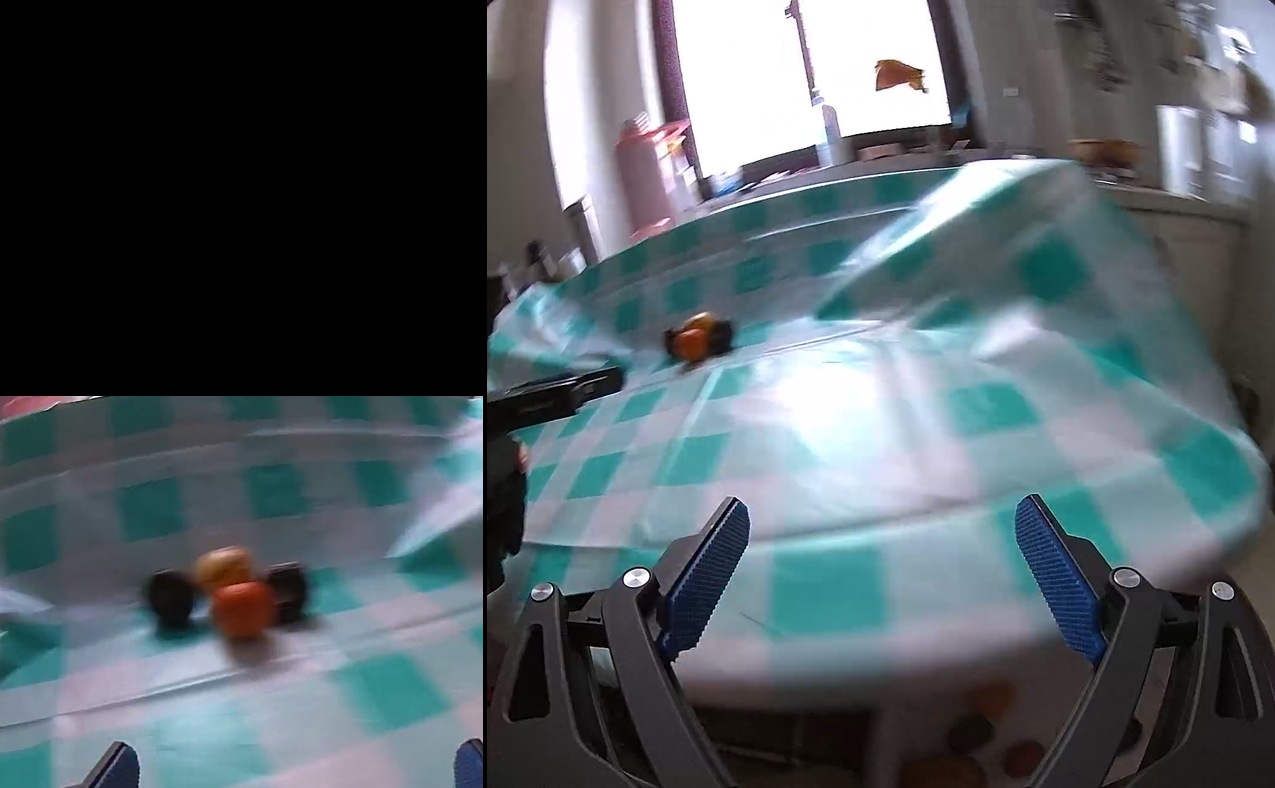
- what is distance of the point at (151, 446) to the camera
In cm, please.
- 34.2 centimetres
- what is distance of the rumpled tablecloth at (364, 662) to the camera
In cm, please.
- 23.6 centimetres
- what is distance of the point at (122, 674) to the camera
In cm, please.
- 24.5 centimetres
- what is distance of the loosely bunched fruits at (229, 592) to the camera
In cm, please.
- 25.2 centimetres
